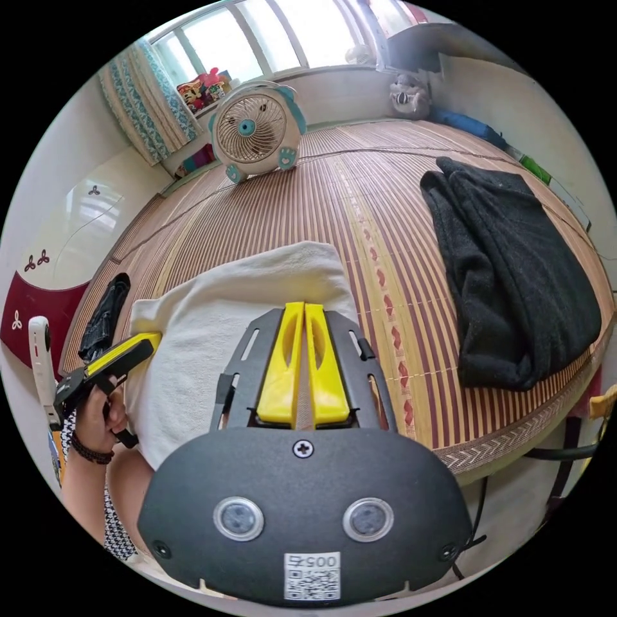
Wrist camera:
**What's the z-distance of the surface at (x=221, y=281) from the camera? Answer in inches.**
7.1

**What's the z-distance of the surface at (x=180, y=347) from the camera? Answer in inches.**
7.1

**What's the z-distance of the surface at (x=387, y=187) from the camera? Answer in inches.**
10.2

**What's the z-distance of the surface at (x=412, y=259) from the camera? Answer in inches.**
7.4

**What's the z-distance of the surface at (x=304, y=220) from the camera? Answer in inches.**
10.7

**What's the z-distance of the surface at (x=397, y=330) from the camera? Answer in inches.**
6.4

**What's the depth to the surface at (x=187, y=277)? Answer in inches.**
11.5

